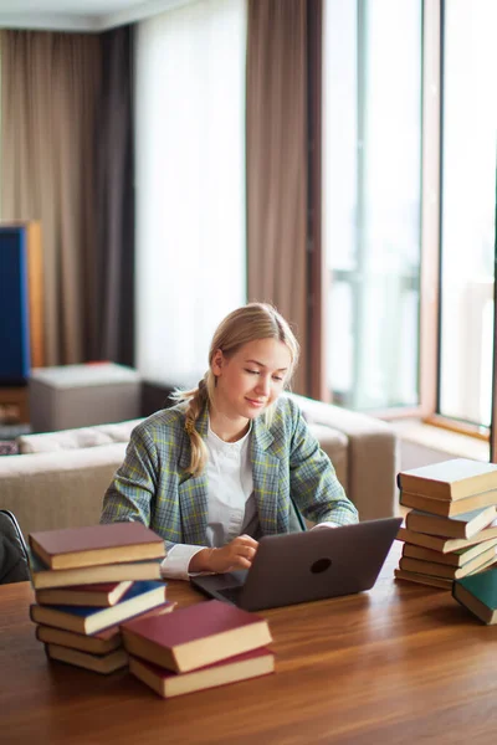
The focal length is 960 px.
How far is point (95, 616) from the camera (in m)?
1.378
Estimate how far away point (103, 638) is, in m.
1.370
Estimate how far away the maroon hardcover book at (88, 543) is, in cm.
138.5
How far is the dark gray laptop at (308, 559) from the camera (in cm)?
158.4
